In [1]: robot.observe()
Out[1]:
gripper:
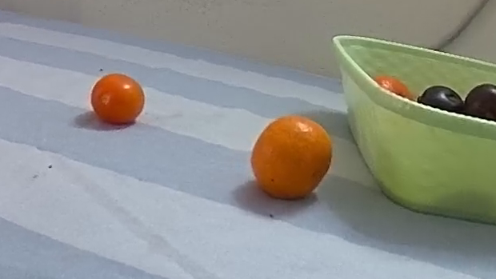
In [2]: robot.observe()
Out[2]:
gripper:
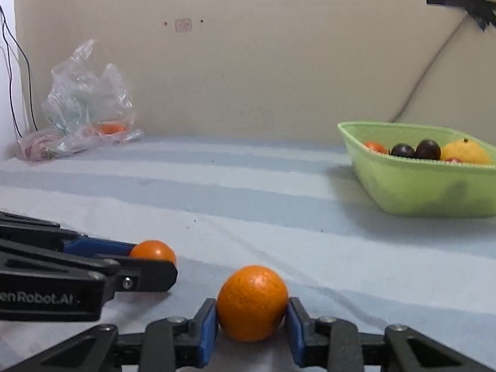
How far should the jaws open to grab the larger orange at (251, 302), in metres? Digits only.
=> 0.030
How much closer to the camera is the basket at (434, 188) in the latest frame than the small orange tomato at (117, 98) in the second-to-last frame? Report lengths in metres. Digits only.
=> 0.084
